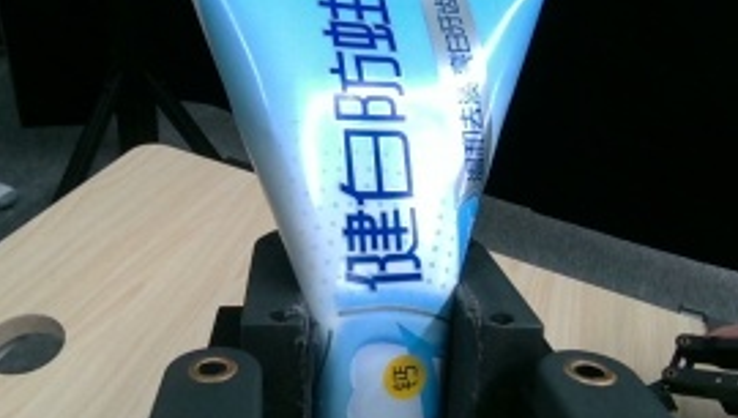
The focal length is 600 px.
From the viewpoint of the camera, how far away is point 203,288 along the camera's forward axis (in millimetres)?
411

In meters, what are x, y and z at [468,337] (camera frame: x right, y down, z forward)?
(0.013, 0.017, 0.080)

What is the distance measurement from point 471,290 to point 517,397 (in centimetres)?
1.5

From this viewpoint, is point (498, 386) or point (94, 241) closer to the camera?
point (498, 386)

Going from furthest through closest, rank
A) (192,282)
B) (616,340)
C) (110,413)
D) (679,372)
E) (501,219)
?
(501,219) → (616,340) → (192,282) → (679,372) → (110,413)

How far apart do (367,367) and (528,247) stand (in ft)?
5.014

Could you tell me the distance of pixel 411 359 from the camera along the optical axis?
0.085 m

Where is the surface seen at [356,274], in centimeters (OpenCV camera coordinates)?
(-0.2, 0.9, 8.3)

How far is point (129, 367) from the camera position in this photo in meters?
0.348

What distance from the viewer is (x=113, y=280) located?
1.323ft

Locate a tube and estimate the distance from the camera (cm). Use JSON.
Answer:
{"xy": [375, 219], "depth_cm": 8.4}

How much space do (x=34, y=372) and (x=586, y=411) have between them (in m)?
0.354

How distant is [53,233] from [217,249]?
0.126m

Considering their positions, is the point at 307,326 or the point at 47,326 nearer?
the point at 307,326

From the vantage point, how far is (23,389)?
1.054 ft

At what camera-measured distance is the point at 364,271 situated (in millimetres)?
83

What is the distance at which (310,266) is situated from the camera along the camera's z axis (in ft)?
0.272

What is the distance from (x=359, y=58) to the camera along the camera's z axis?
0.086 metres
